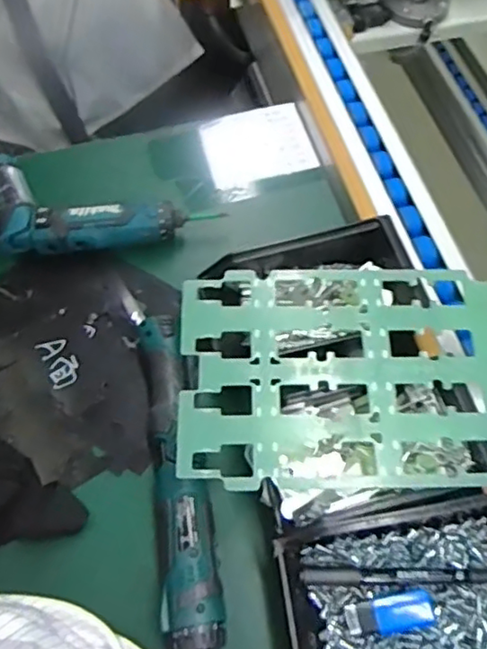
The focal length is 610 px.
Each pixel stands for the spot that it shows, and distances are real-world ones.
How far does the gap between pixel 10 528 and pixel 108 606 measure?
94 millimetres

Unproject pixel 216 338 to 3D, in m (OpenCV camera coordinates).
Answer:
(-0.020, 0.010, 0.469)

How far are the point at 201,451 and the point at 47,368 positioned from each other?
18.8cm

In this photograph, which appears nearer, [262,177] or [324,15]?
[262,177]

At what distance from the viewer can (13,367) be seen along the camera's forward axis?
1.815ft

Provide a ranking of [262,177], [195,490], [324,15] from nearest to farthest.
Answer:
[195,490], [262,177], [324,15]

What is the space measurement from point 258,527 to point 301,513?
0.179ft

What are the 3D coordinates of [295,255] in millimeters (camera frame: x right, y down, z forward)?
(46, -63, 541)

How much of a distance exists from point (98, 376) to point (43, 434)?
2.51 inches

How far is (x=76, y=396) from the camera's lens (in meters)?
0.537

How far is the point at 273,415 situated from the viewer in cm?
44.6

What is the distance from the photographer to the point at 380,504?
0.442 metres

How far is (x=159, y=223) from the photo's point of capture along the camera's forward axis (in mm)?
570

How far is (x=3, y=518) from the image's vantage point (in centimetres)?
47.4

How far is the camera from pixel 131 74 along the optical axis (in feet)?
3.036

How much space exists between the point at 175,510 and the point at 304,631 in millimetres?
118

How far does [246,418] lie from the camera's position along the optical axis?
1.463 feet

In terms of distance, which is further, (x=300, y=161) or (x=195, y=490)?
(x=300, y=161)

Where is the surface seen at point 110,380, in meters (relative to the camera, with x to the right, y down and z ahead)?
(-0.115, 0.047, 0.539)

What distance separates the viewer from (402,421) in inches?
17.64

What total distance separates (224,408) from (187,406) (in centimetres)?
2.7

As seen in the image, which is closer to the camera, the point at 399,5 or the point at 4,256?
the point at 4,256

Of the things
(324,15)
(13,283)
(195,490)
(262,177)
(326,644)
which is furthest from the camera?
(324,15)
